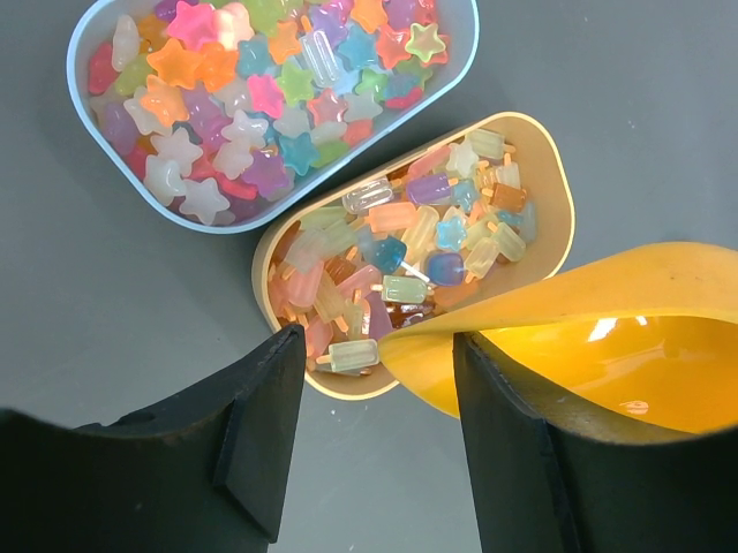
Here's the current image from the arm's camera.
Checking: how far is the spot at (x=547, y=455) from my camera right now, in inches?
2.5 inches
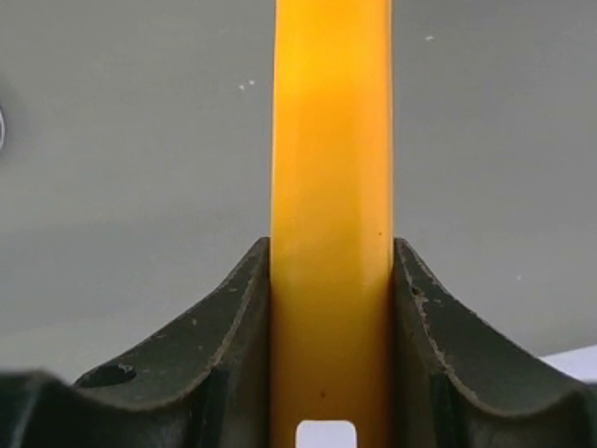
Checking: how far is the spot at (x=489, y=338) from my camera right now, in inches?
3.5 inches
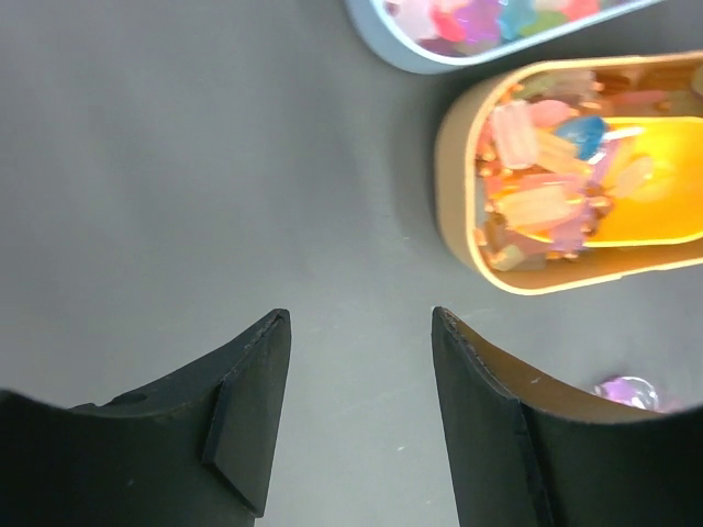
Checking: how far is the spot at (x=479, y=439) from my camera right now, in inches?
3.5 inches
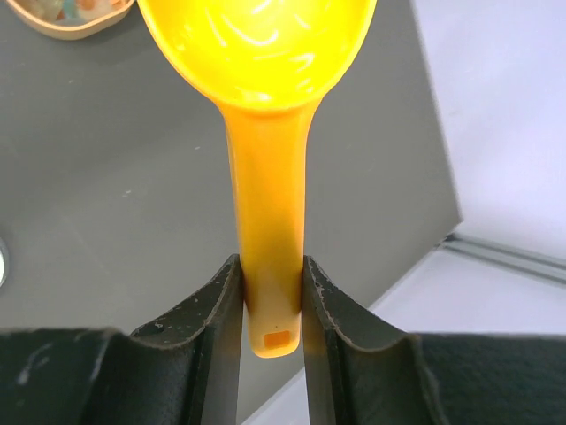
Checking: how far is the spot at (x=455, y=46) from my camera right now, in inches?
18.7 inches
